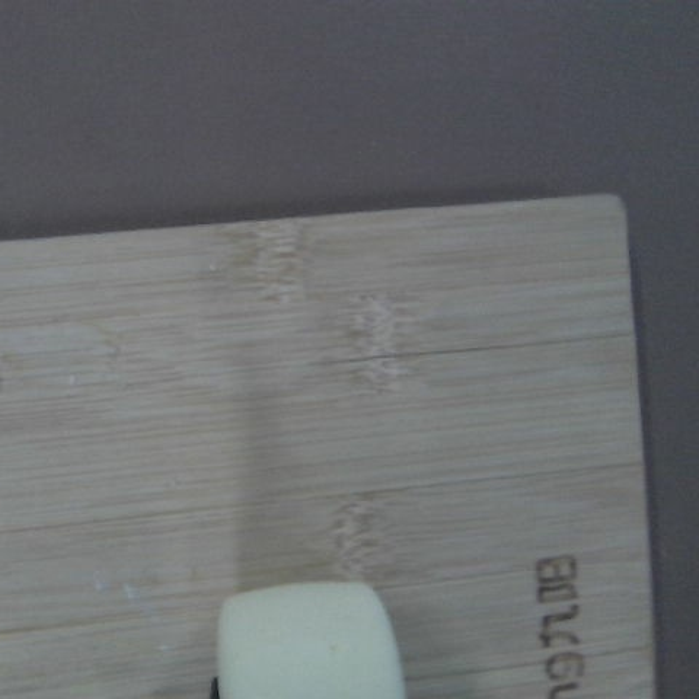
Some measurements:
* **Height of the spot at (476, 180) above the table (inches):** 0.0
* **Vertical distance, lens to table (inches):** 6.7
